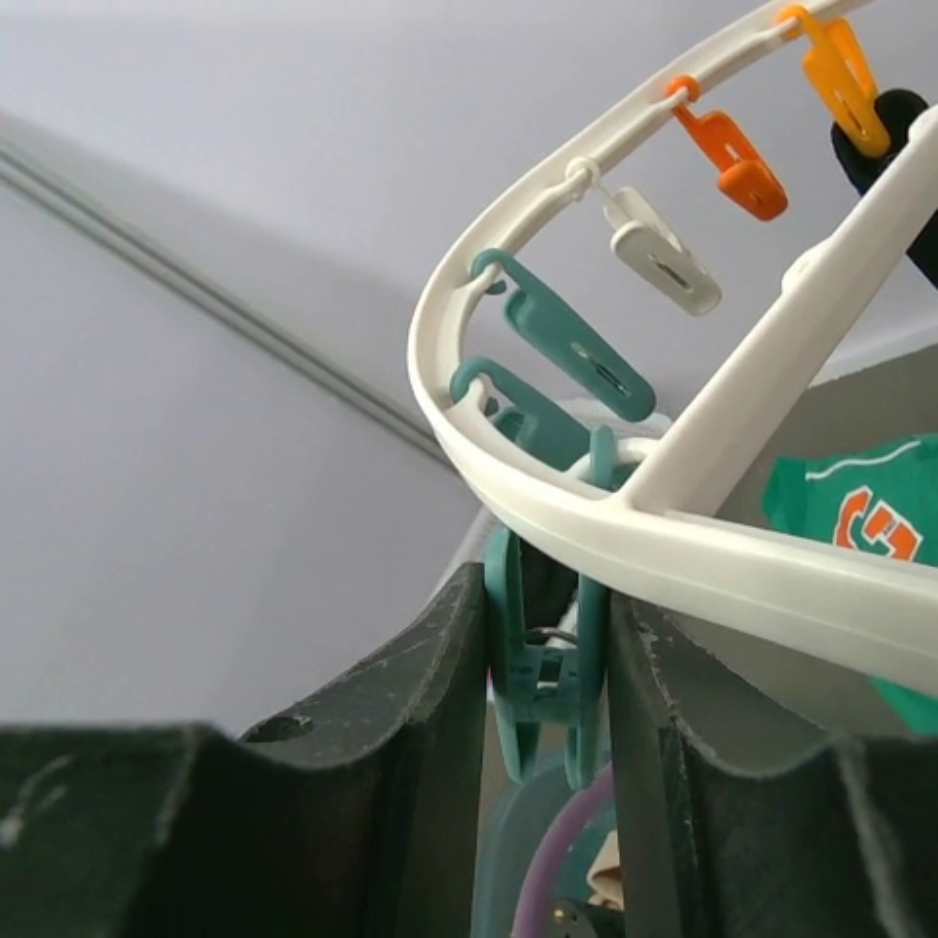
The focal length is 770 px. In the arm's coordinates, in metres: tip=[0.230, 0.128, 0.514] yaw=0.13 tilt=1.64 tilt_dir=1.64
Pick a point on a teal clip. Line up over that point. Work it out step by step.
Teal clip: pixel (532, 675)
Where the gripper would land: (551, 579)
Error right in the image ≈ -0.003 m
Error up in the image ≈ -0.021 m
Image right, in the arm's axes = (cos(yaw), sin(yaw)) = (cos(0.13), sin(0.13)) = (0.992, 0.130)
Image up, in the arm's axes = (-sin(yaw), cos(yaw)) = (-0.130, 0.992)
Move = error right * image right + error up * image up = -0.003 * (0.992, 0.130) + (-0.021) * (-0.130, 0.992) = (0.000, -0.021) m
Target = tip + move = (0.230, 0.128) + (0.000, -0.021) = (0.230, 0.107) m
Length of the move = sqrt(0.000^2 + (-0.021)^2) = 0.021 m
Lined up already (within 0.02 m)? 0.021 >= 0.02, so no
